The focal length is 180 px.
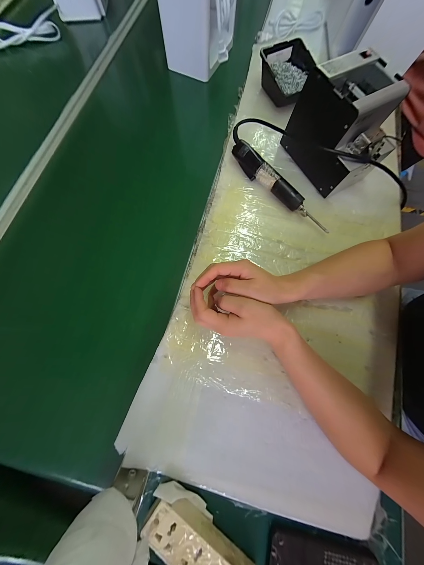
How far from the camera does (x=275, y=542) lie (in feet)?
0.870

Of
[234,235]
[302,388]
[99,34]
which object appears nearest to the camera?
[302,388]

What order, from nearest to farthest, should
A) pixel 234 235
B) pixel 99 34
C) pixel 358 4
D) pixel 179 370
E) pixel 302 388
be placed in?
pixel 302 388 → pixel 179 370 → pixel 234 235 → pixel 358 4 → pixel 99 34

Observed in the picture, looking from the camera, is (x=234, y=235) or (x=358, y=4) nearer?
(x=234, y=235)

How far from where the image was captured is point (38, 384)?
15.40 inches

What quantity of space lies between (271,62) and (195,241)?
0.493m

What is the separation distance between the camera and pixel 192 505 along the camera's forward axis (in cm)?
27.3

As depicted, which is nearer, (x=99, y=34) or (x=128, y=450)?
(x=128, y=450)

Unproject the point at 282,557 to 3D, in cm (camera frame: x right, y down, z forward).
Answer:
(10.2, 39.6, 25.9)

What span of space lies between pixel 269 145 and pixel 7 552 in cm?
87.3

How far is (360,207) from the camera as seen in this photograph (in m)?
0.417

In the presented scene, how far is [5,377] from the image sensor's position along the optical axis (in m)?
0.372

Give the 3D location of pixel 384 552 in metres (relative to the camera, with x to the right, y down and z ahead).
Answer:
(0.261, 0.409, 0.272)

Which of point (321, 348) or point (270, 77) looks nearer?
point (321, 348)

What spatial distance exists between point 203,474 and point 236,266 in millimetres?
329

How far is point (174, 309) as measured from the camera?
1.126ft

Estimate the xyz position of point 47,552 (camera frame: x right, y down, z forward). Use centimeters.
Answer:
(-24.4, 39.9, 26.6)

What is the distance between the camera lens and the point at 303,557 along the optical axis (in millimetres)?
262

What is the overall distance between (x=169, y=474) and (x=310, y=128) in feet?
2.188

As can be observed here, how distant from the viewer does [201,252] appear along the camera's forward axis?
0.375 meters

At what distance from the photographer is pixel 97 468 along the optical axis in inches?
12.68

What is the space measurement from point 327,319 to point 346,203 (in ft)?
0.902

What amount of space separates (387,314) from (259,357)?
271mm
